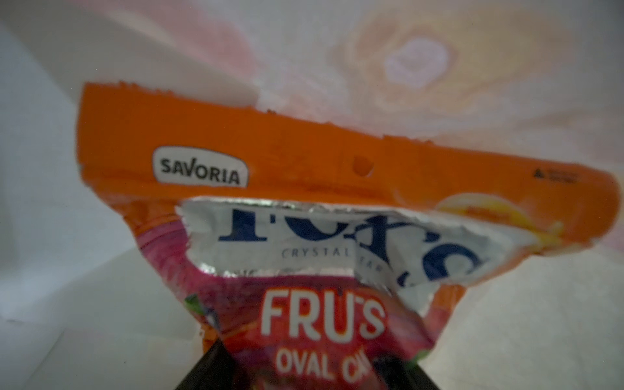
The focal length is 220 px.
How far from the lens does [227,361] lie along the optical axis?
78 millimetres

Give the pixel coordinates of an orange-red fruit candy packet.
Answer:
(321, 321)
